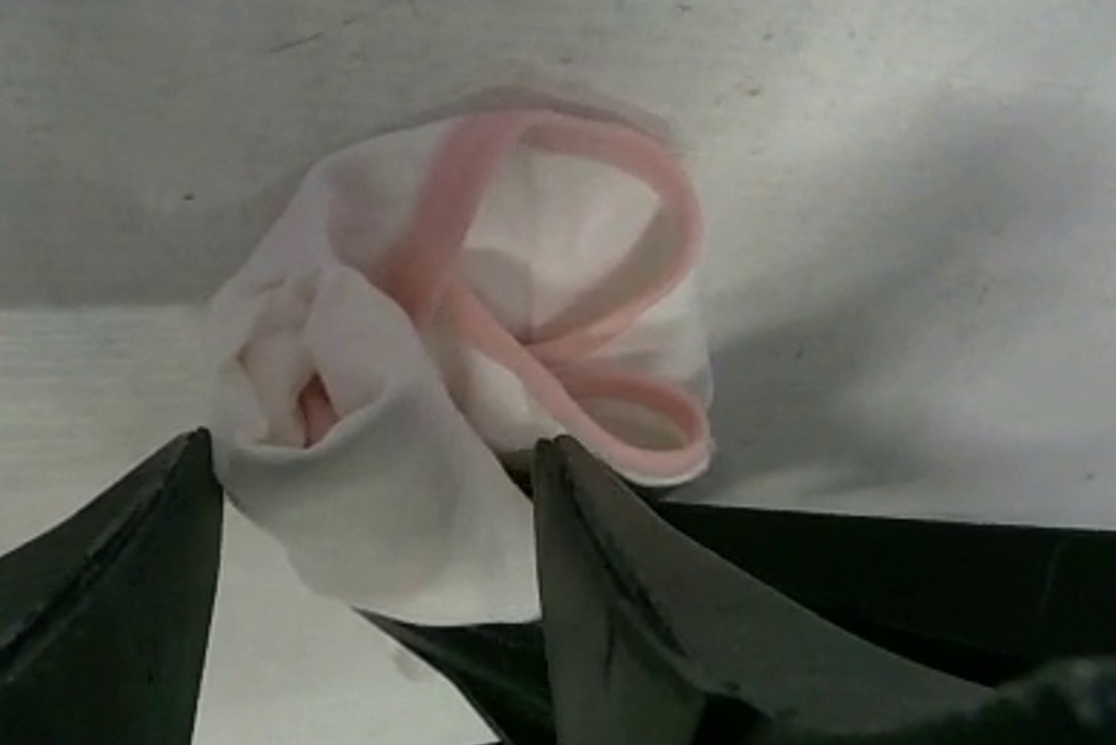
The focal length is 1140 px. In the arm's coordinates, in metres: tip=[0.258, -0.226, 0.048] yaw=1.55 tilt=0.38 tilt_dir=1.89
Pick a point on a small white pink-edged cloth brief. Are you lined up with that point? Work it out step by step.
Small white pink-edged cloth brief: at (468, 294)
Where the gripper would land: (377, 445)
Gap right in the picture ≈ 0.023 m
Gap up in the picture ≈ -0.004 m
Picture right, in the arm's axes = (cos(yaw), sin(yaw)) = (cos(1.55), sin(1.55)) = (0.021, 1.000)
Picture up, in the arm's axes = (-sin(yaw), cos(yaw)) = (-1.000, 0.021)
Move = gap right × picture right + gap up × picture up = 0.023 × (0.021, 1.000) + (-0.004) × (-1.000, 0.021) = (0.004, 0.023) m
Goal = tip + move = (0.258, -0.226) + (0.004, 0.023) = (0.262, -0.203) m
Length of the move = √(0.004² + 0.023²) = 0.023 m
Lined up (within 0.02 m)? 0.023 ≥ 0.02, so no
